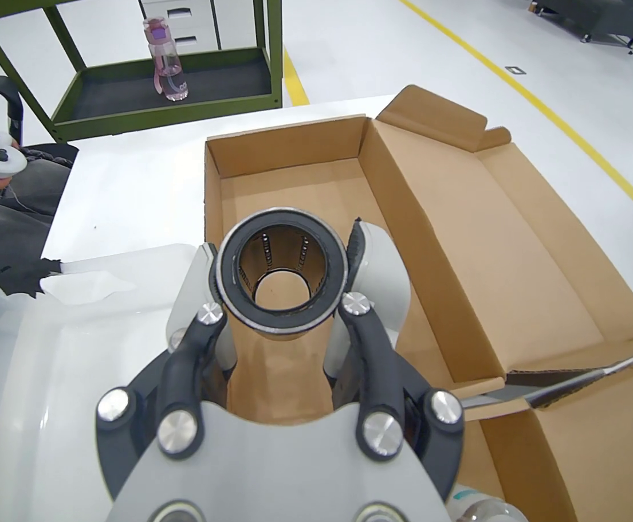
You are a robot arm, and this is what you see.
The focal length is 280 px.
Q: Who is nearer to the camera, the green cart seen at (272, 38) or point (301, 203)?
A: point (301, 203)
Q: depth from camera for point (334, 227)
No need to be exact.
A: 34 cm
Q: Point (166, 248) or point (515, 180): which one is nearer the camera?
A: point (166, 248)
